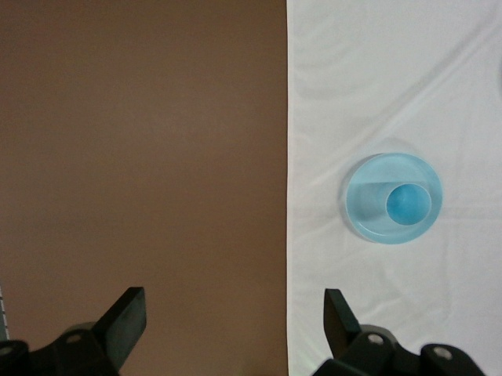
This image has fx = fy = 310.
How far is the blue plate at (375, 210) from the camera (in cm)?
60.7
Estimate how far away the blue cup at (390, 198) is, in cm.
60.7
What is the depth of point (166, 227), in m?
0.67
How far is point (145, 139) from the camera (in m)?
0.64
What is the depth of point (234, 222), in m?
0.65
